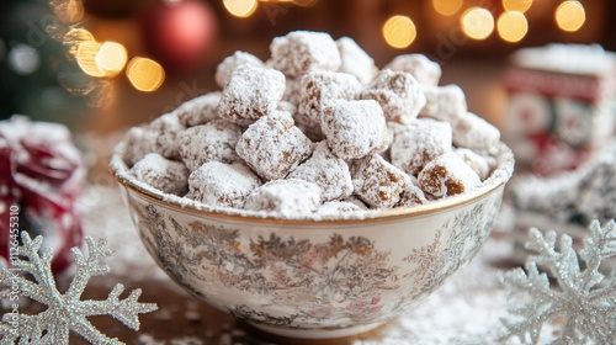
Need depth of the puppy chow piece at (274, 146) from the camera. approx. 0.404 metres
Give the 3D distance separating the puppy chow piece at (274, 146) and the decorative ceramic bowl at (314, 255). approx. 0.047 metres
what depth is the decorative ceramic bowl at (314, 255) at approx. 0.385 metres
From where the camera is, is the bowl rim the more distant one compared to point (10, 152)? no
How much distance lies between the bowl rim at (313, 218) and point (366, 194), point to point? approx. 0.035 metres
